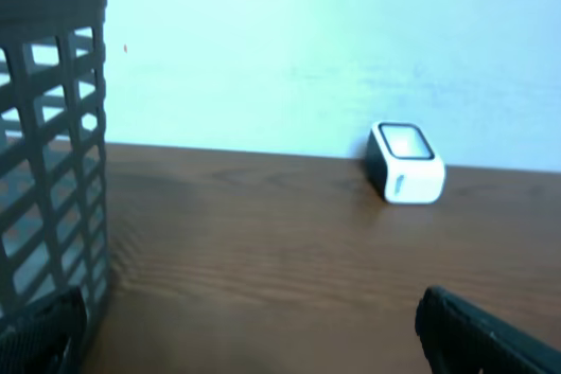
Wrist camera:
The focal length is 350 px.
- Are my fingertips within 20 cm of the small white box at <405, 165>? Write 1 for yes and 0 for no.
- 0
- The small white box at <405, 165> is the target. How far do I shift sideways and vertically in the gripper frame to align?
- right 21.6 cm; down 11.5 cm
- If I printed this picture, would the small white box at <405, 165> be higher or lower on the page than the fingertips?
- higher
